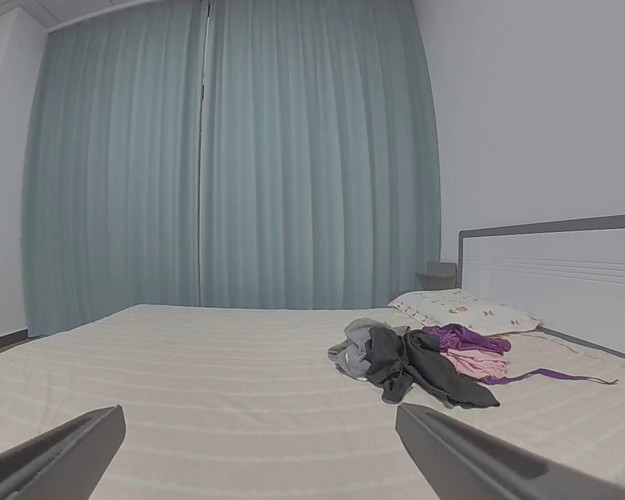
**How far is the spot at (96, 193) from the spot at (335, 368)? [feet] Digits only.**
7

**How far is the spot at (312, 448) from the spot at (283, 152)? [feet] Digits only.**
6

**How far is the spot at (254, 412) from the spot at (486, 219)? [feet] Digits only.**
5

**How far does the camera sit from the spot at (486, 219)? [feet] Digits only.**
5

